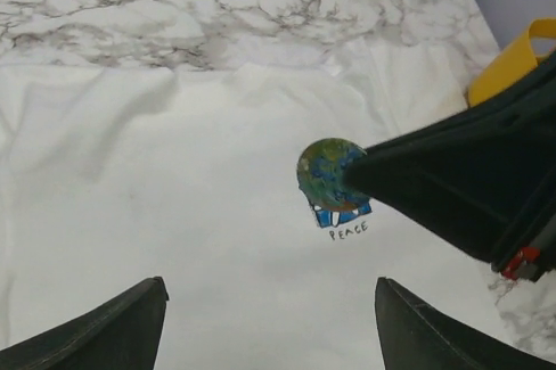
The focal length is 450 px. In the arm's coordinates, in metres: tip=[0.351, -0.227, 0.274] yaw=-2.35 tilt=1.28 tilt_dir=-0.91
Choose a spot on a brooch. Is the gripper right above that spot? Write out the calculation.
Brooch: at (330, 173)
Spot straight below the gripper: (163, 364)
Gap right in the image ≈ 0.047 m
Gap up in the image ≈ 0.076 m
Image right, in the arm's axes = (cos(yaw), sin(yaw)) = (cos(-2.35), sin(-2.35)) = (-0.703, -0.711)
Image up, in the arm's axes = (-sin(yaw), cos(yaw)) = (0.711, -0.703)
Move = gap right * image right + gap up * image up = 0.047 * (-0.703, -0.711) + 0.076 * (0.711, -0.703) = (0.021, -0.087) m
Target = tip + move = (0.351, -0.227) + (0.021, -0.087) = (0.372, -0.314) m
Distance to move = sqrt(0.021^2 + (-0.087)^2) = 0.089 m
Lined up (within 0.02 m)? 0.089 >= 0.02, so no
